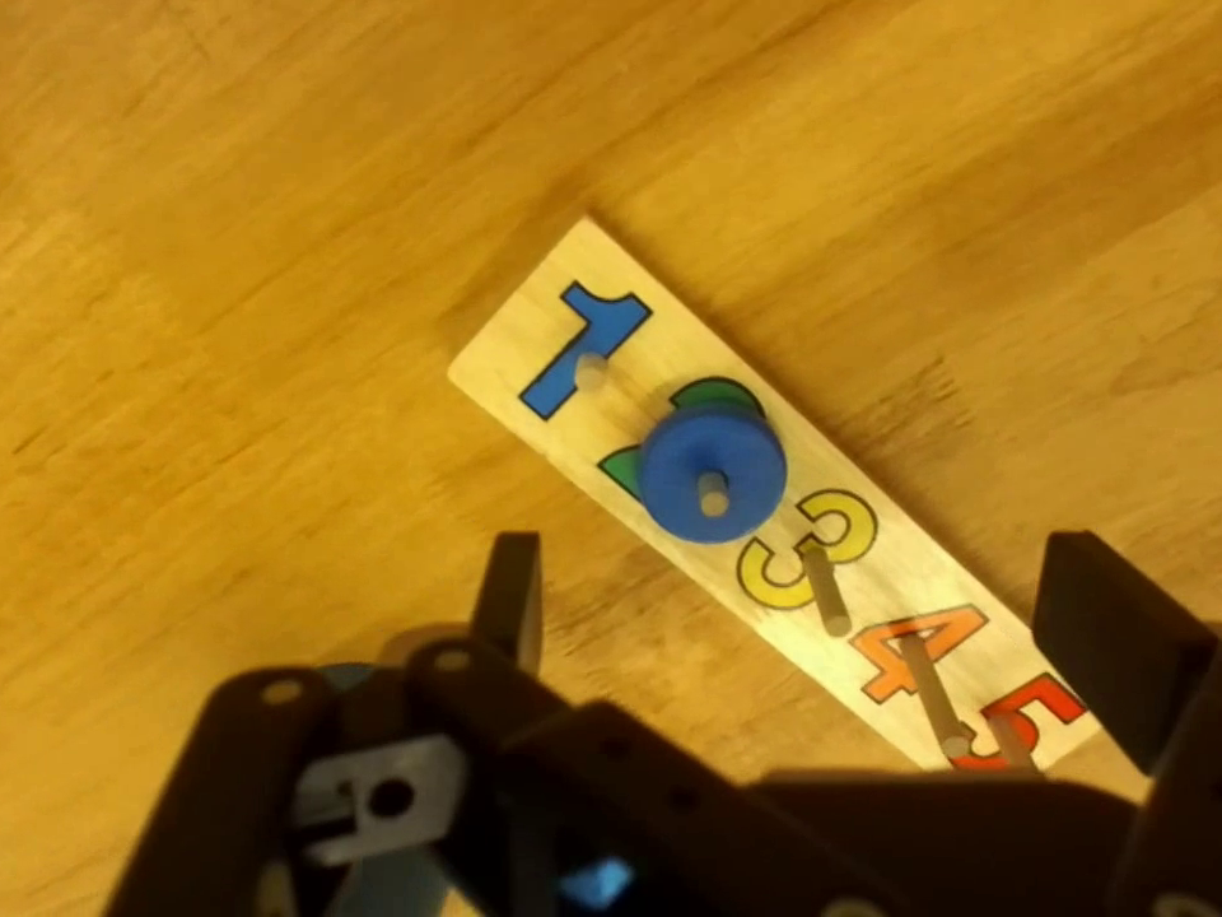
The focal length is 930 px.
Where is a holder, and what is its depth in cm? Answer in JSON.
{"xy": [895, 575], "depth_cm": 25.9}
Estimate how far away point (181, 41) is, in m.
0.207
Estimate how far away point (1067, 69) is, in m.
0.208
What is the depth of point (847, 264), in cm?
22.7
